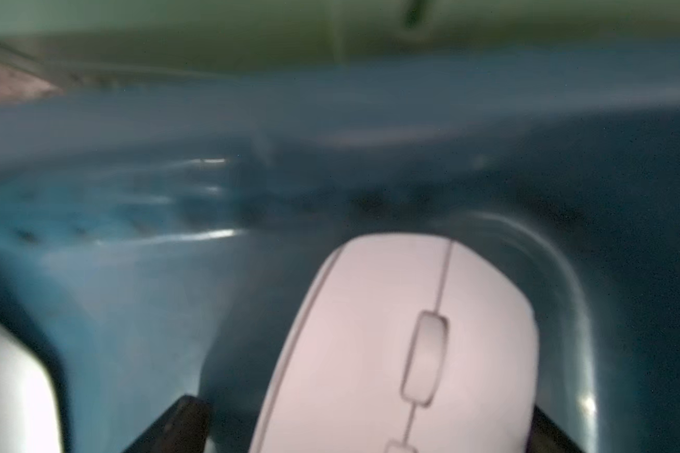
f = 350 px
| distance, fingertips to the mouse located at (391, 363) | 0.04 m |
